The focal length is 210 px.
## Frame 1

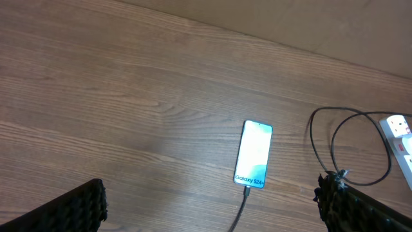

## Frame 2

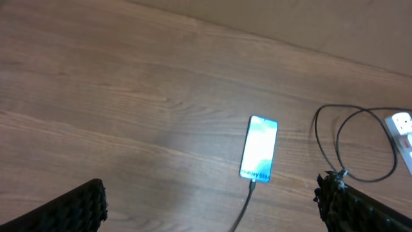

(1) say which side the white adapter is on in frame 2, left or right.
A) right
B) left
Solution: A)
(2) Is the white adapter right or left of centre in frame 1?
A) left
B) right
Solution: B)
